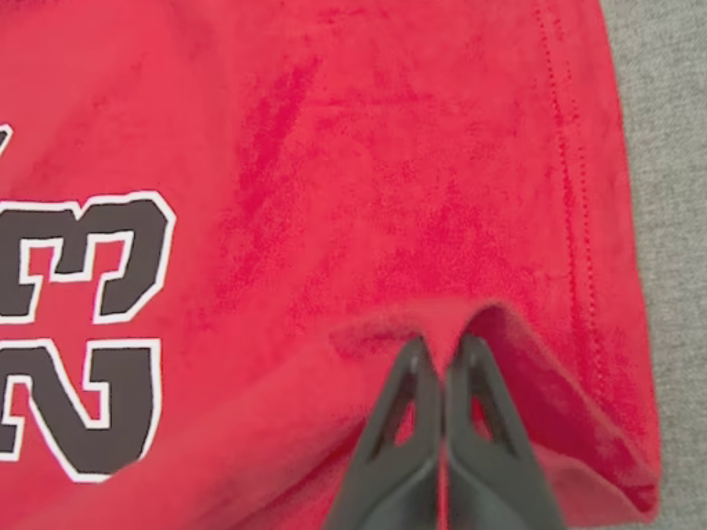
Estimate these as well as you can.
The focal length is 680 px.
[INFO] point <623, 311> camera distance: 6.3 in.
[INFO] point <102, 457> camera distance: 8.3 in.
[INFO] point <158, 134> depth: 9.2 in.
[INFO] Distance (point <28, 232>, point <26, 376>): 2.0 in.
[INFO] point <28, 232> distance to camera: 9.6 in.
